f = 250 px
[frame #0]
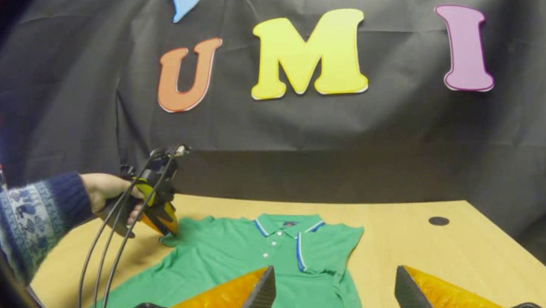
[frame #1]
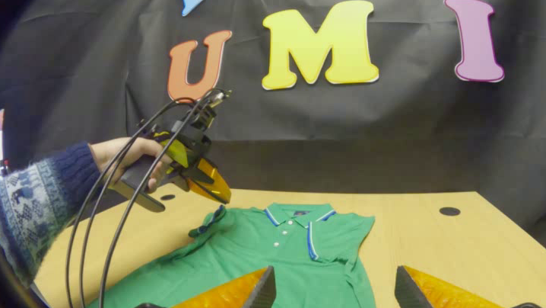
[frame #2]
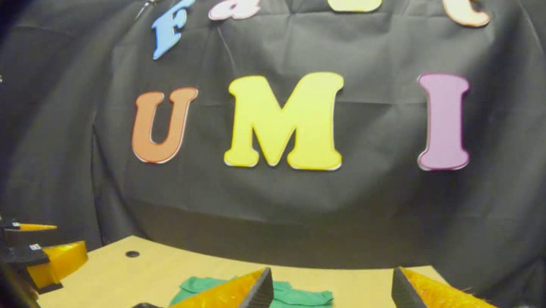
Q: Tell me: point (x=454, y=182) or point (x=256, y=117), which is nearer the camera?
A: point (x=454, y=182)
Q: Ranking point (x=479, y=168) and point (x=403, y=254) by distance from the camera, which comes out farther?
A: point (x=403, y=254)
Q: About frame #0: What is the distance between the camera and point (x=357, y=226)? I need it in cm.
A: 50.9
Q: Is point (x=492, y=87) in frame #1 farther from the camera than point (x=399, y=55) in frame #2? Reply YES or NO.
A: NO
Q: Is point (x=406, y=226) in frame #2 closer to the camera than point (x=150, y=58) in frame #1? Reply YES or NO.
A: YES
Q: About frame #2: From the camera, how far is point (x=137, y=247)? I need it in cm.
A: 74.1
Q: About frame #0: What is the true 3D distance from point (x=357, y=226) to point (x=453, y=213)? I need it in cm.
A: 25.2
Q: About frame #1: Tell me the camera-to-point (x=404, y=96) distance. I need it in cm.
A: 55.8
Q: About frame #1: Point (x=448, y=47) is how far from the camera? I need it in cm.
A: 48.0
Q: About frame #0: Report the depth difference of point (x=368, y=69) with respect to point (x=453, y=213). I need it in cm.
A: 14.4
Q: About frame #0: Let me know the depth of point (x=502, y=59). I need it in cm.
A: 41.5
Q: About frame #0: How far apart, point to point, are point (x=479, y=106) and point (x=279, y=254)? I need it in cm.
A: 65.3
